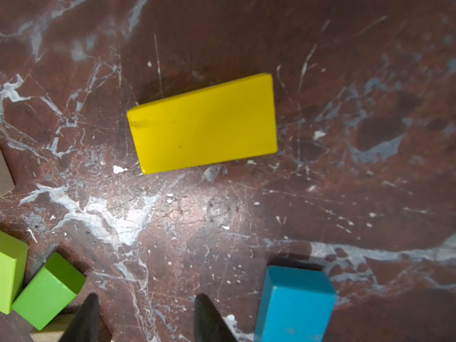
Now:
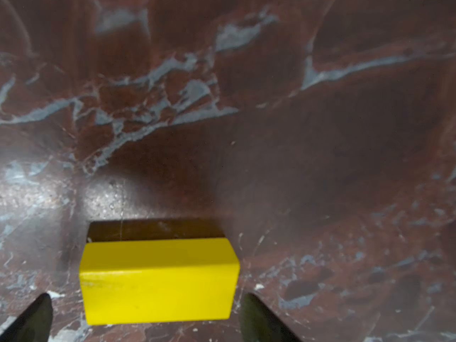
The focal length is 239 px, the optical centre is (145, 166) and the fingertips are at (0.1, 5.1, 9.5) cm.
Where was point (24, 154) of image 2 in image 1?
[81, 32]
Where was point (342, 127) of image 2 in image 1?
out of view
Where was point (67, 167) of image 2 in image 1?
[110, 35]
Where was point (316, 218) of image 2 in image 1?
[368, 23]
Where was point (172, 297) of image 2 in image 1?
[210, 129]
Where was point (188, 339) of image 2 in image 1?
[252, 217]
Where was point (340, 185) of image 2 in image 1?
out of view
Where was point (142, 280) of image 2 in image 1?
[180, 111]
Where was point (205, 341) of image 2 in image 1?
[271, 220]
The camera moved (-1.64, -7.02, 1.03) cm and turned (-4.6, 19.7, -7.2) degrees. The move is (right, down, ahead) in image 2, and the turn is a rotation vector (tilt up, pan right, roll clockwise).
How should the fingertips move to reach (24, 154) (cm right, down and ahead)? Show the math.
Same point in image 1: (81, 32)
Lens distortion: small
Corrected for the turn = (81, 32) rotated by (4.6, -19.7, 7.2) degrees = (-3, -34)
Shift in y = -34 - 154 = -188 px
Pixels from centre = -34 - 166 = -200 px
Depth = (focal length × move down - pixels from centre × move ahead) / shift = (239 × (-7.02) - (-200) × 1.03) / (-188) = (-1677.78 - (-206)) / (-188) = -1471.78 / (-188) = 7.8 cm
Right of the camera = (x - centre x) × depth / focal length = (24 - 145) × 7.8 / 239 = -3.9 cm
Down from the camera = (y - centre y) × depth / focal length = (154 - 166) × 7.8 / 239 = -0.4 cm
Offset = (right, down, depth) - fingertips = (-3.9, -0.4, 7.8) - (0.1, 5.1, 9.5) = (-4.0, -5.5, -1.7) cm
Would closing now pinch that exact spot? no
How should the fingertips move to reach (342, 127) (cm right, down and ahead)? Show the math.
Same point in image 1: out of view, so can't triangulate
Depth ≈ 8.4 cm
Right of the camera = (x - centre x) × depth / focal length = (342 - 145) × 8.4 / 239 = 6.9 cm
Down from the camera = (y - centre y) × depth / focal length = (127 - 166) × 8.4 / 239 = -1.4 cm
Offset = (right, down, depth) - fingertips = (6.9, -1.4, 8.4) - (0.1, 5.1, 9.5) = (6.8, -6.5, -1.1) cm
Would closing now pinch that exact spot? no
